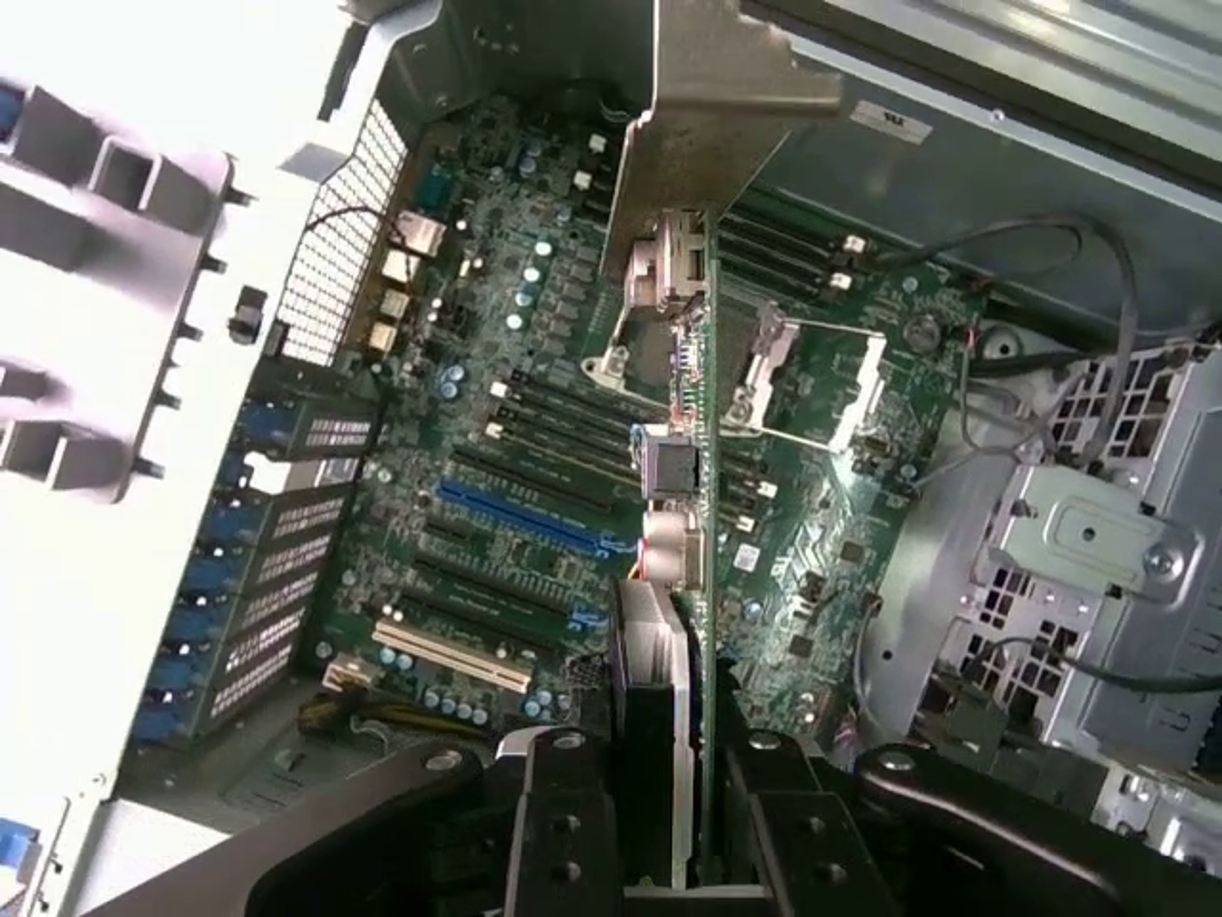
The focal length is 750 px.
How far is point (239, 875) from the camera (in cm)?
7.7
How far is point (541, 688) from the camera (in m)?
0.404
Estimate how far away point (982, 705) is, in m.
0.341
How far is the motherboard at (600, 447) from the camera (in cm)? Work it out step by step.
True size ≈ 30.3 cm
Endpoints: (354, 361), (891, 550)
Size in pixels = √((891 − 354)² + (550 − 361)²) = 569 px
Depth = focal length × true size ÷ size in pixels = 750 × 30.3 ÷ 569 = 39.9 cm
